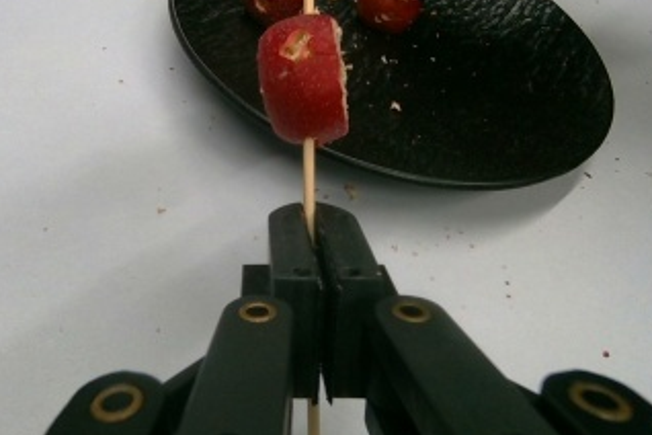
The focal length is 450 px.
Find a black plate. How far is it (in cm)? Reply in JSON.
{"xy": [493, 76], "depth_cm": 21.4}
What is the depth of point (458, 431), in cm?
4.7
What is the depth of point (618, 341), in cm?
15.1
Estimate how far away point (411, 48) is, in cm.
22.0
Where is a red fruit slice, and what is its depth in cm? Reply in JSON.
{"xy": [302, 74], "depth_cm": 8.3}
